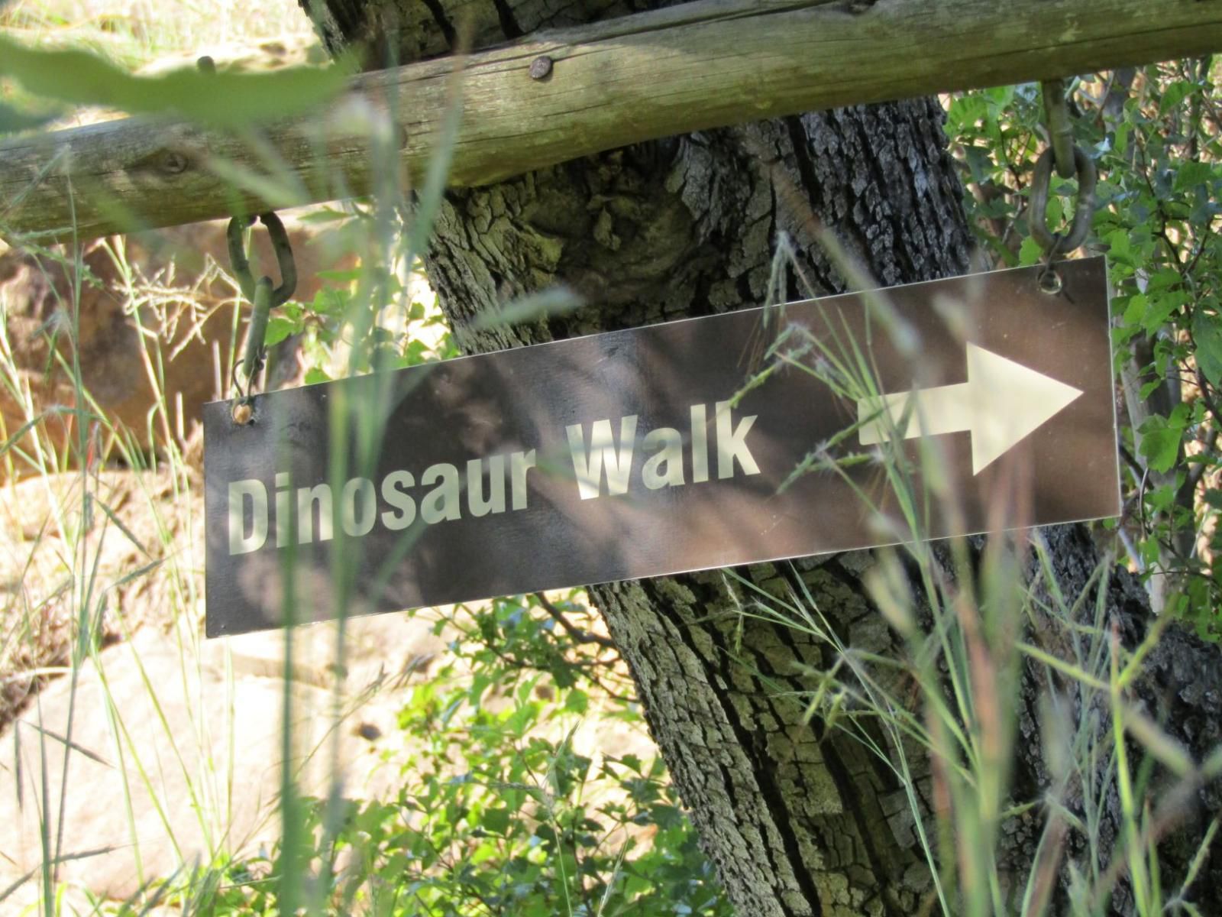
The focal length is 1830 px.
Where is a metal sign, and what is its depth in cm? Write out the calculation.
Position in the image: (669, 448)
Edge pixels: (211, 521), (1109, 380)
Size in pixels = sqrt((1109 - 211)**2 + (521 - 380)**2) = 909 px
True size ~ 45.5 cm
Distance = focal length * true size / size in pixels = 1830 * 45.5 / 909 = 91.6 cm
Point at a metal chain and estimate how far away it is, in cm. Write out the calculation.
Position in the image: (258, 303)
Edge pixels: (244, 423), (268, 213)
Size in pixels = sqrt((268 - 244)**2 + (423 - 213)**2) = 211 px
True size ~ 11.4 cm
Distance = focal length * true size / size in pixels = 1830 * 11.4 / 211 = 98.9 cm
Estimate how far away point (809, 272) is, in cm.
100.7
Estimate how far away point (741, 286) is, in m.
0.99
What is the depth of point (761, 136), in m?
0.99
